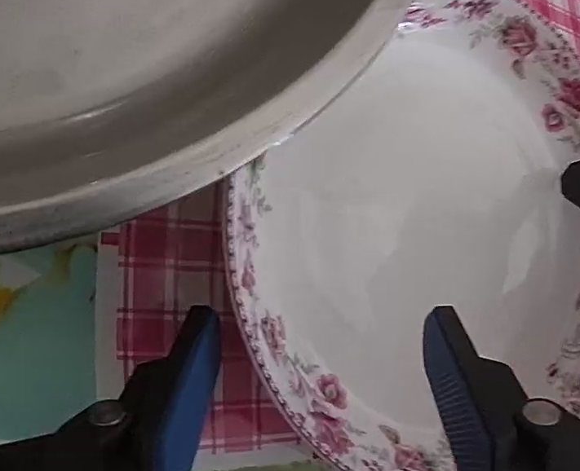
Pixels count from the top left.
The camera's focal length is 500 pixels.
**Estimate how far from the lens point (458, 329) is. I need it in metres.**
Point (458, 329) is at a depth of 0.102 metres.

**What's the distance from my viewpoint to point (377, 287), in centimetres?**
The distance between the lens and point (377, 287) is 15.7 centimetres.

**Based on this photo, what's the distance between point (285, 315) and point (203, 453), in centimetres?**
Measured point to point, point (285, 315) and point (203, 453) are 4.9 centimetres apart.

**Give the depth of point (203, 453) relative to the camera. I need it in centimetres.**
The range from the camera to point (203, 453) is 13.7 centimetres.

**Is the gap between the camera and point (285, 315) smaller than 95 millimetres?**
no

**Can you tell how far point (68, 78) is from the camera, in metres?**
Point (68, 78) sits 0.107 metres from the camera.

